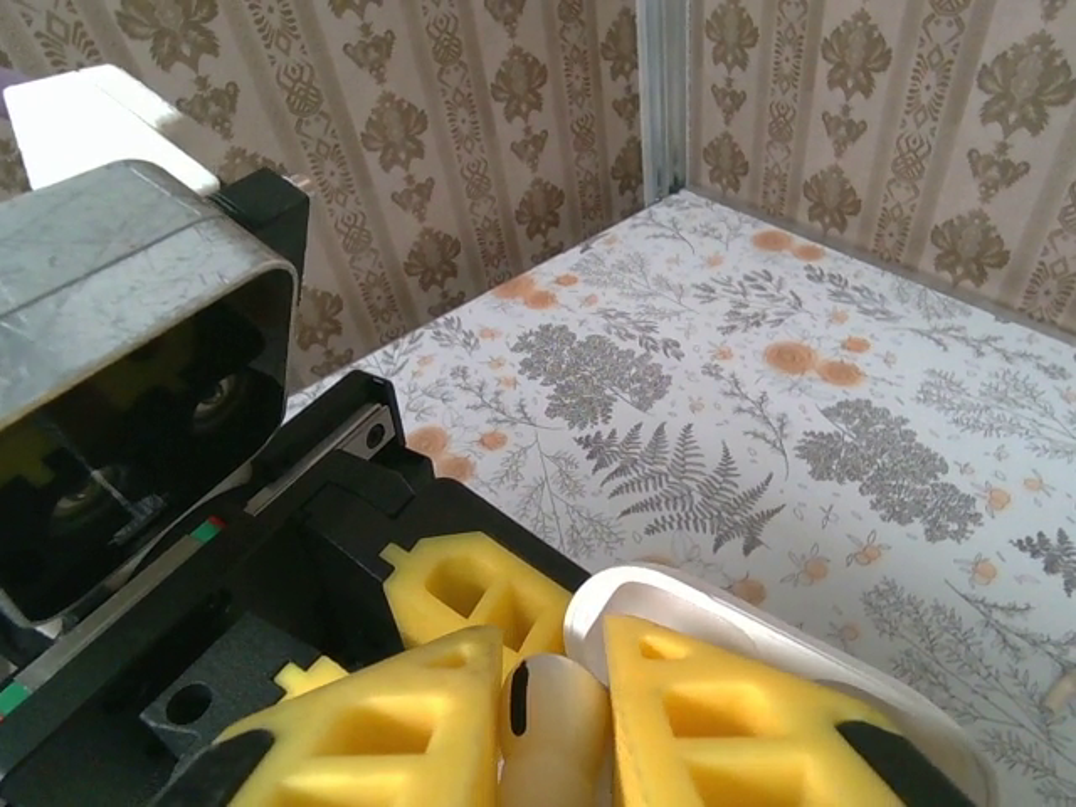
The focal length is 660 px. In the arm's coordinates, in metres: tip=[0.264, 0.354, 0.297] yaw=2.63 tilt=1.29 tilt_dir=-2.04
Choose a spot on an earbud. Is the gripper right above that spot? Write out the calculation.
Earbud: pixel (559, 723)
Spot straight below the gripper: (553, 660)
Offset right in the picture ≈ 0.002 m
Offset up in the picture ≈ -0.015 m
Picture right, in the arm's axes = (cos(yaw), sin(yaw)) = (cos(2.63), sin(2.63)) = (-0.872, 0.490)
Picture up, in the arm's axes = (-sin(yaw), cos(yaw)) = (-0.490, -0.872)
Move = offset right × picture right + offset up × picture up = 0.002 × (-0.872, 0.490) + (-0.015) × (-0.490, -0.872) = (0.006, 0.014) m
New position = tip + move = (0.264, 0.354) + (0.006, 0.014) = (0.270, 0.368) m
Length of the move = √(0.006² + 0.014²) = 0.015 m
Lined up (within 0.02 m)? 0.015 < 0.02, so yes
